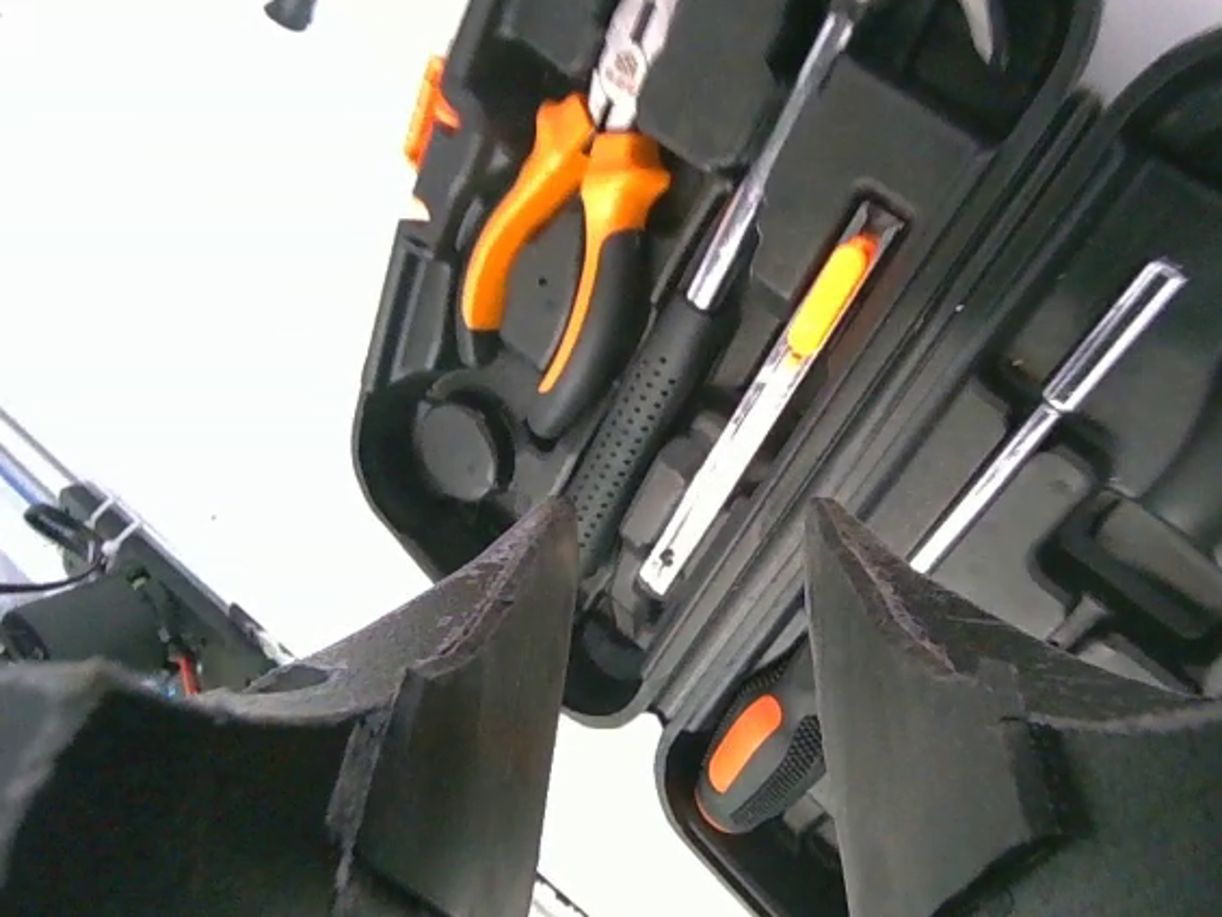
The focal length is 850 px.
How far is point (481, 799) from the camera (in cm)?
7.9
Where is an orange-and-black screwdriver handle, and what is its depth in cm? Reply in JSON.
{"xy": [762, 768], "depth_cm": 23.5}
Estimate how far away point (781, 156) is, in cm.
19.8
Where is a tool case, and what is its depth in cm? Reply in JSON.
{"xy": [1184, 541], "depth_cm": 17.5}
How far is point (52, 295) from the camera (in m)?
0.467
